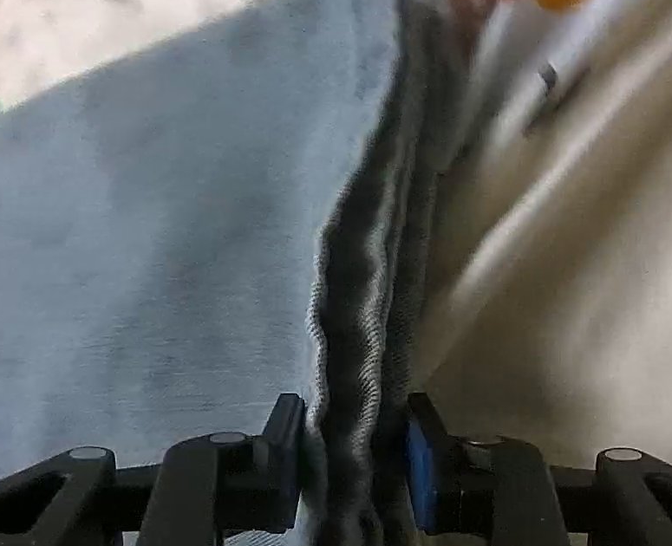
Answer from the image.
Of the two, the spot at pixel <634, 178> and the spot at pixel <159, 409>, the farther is the spot at pixel <159, 409>.
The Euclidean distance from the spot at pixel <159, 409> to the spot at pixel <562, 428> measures 0.13 metres.
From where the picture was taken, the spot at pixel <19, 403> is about 0.24 metres away.
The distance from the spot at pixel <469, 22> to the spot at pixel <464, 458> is 0.15 metres.
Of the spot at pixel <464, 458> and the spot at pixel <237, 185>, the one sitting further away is the spot at pixel <237, 185>.
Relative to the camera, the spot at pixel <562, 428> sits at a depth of 0.15 metres.
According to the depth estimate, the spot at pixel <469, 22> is 0.20 metres from the camera.
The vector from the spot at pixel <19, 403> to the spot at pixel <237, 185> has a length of 0.13 metres.
